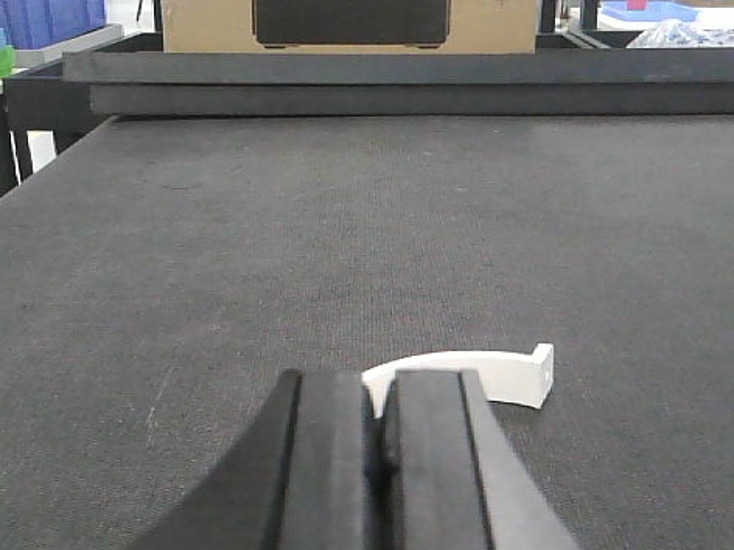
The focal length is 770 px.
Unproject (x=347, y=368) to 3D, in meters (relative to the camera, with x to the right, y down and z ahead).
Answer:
(-0.011, 0.052, 0.430)

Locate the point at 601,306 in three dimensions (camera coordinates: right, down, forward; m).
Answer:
(0.148, 0.020, 0.489)

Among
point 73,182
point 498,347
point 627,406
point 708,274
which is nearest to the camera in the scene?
point 627,406

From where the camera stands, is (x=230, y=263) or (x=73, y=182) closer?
(x=230, y=263)

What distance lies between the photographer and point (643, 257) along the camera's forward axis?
557mm

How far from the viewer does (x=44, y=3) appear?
147.1 cm

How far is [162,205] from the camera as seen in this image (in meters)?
0.657

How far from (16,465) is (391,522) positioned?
1.054 feet

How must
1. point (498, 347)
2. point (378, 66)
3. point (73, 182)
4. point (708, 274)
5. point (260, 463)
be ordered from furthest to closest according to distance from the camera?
1. point (378, 66)
2. point (73, 182)
3. point (708, 274)
4. point (498, 347)
5. point (260, 463)

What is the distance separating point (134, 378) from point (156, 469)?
3.15 inches

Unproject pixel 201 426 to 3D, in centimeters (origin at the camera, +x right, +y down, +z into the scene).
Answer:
(-7.9, 7.2, 37.8)

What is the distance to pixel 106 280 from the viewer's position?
525 mm

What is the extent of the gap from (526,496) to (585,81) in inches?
35.46

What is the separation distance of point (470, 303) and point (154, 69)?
57.6cm

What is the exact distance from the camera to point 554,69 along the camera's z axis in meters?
0.907

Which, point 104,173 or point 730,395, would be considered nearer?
point 730,395

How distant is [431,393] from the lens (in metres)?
0.101

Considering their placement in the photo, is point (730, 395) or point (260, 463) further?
point (730, 395)

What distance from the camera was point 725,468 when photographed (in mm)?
352

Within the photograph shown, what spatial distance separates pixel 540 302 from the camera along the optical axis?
19.42 inches

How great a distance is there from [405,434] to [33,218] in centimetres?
61.4

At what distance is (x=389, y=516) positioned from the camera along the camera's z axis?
83 mm

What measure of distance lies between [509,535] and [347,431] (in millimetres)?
23
